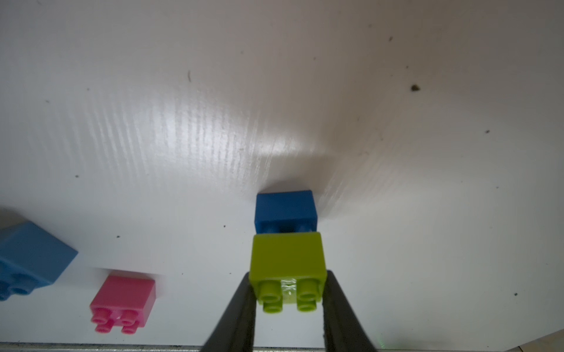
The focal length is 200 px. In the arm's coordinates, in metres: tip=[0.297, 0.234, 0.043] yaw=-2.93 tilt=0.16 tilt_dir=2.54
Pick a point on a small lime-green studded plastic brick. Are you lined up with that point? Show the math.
Small lime-green studded plastic brick: at (286, 259)
Spot straight below the gripper: (286, 285)
Gap right in the image ≈ 0.000 m
Gap up in the image ≈ 0.020 m
Image right, in the arm's axes = (cos(yaw), sin(yaw)) = (cos(-2.93), sin(-2.93)) = (-0.978, -0.210)
Image up, in the arm's axes = (-sin(yaw), cos(yaw)) = (0.210, -0.978)
Move = gap right * image right + gap up * image up = 0.000 * (-0.978, -0.210) + 0.020 * (0.210, -0.978) = (0.004, -0.020) m
Goal = tip + move = (0.297, 0.234) + (0.004, -0.020) = (0.301, 0.214) m
Distance to move = sqrt(0.004^2 + (-0.020)^2) = 0.02040 m
Lined up (within 0.02 m)? 0.02040 >= 0.02, so no
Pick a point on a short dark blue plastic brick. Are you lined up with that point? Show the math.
Short dark blue plastic brick: at (285, 210)
Spot straight below the gripper: (286, 285)
Gap right in the image ≈ 0.003 m
Gap up in the image ≈ 0.023 m
Image right, in the arm's axes = (cos(yaw), sin(yaw)) = (cos(-2.93), sin(-2.93)) = (-0.978, -0.210)
Image up, in the arm's axes = (-sin(yaw), cos(yaw)) = (0.210, -0.978)
Move = gap right * image right + gap up * image up = 0.003 * (-0.978, -0.210) + 0.023 * (0.210, -0.978) = (0.002, -0.023) m
Goal = tip + move = (0.297, 0.234) + (0.002, -0.023) = (0.299, 0.211) m
Distance to move = sqrt(0.002^2 + (-0.023)^2) = 0.023 m
Lined up (within 0.02 m)? 0.023 >= 0.02, so no
